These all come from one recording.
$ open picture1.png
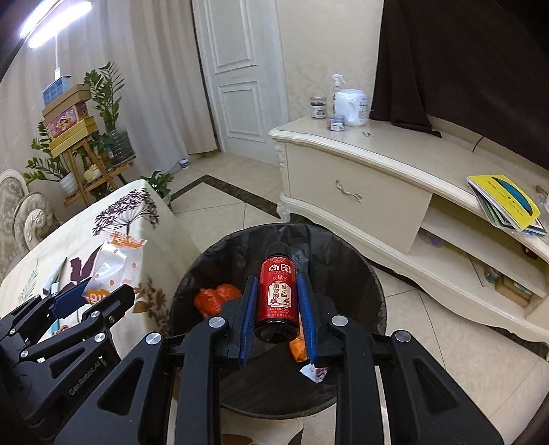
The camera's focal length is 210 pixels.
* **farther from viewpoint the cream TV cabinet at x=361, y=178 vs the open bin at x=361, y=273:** The cream TV cabinet
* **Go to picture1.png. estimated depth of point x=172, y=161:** 178.6 centimetres
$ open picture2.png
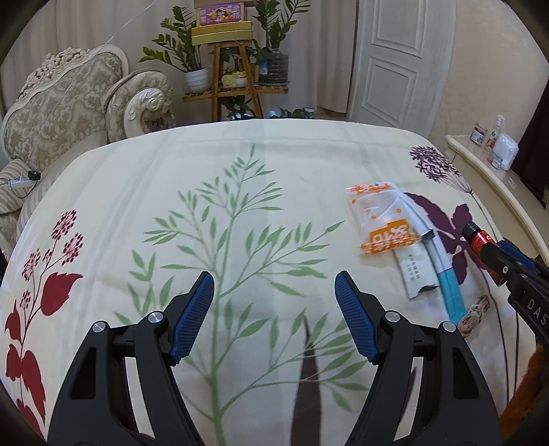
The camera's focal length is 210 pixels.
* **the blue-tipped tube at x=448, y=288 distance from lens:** 12.4 centimetres
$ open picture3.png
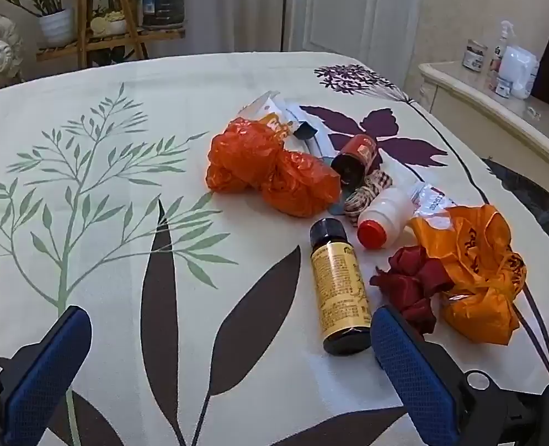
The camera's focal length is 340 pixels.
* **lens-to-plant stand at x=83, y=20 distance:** 88.5 centimetres
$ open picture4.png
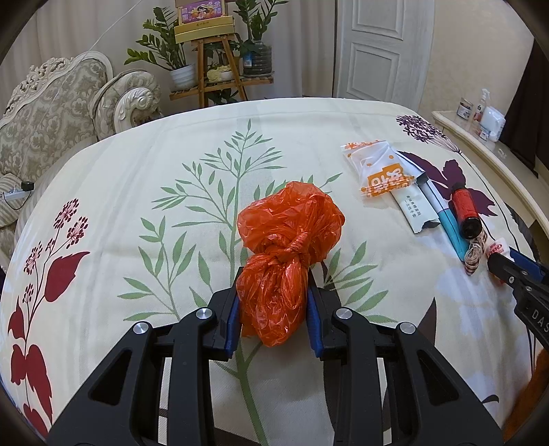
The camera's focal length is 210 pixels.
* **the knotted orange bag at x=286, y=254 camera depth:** 9.6 centimetres
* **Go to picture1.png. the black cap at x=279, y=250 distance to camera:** 13.3 centimetres
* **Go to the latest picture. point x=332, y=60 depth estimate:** 149.6 centimetres
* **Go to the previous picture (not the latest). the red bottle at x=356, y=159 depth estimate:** 20.8 centimetres
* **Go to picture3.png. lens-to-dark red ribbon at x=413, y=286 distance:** 14.5 centimetres
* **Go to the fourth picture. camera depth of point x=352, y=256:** 13.6 centimetres
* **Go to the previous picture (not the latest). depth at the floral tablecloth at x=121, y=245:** 17.8 centimetres
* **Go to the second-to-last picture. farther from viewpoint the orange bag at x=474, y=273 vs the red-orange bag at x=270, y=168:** The red-orange bag
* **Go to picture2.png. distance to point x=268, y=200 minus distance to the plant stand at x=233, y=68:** -70.1 centimetres
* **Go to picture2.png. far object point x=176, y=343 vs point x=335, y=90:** Point x=335, y=90
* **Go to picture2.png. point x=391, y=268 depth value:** 14.7 centimetres
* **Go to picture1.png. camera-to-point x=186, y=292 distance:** 26.4 centimetres
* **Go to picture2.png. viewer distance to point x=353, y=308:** 8.4 centimetres
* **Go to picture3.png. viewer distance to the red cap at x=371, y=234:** 18.4 centimetres
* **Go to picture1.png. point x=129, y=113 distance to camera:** 122.7 centimetres
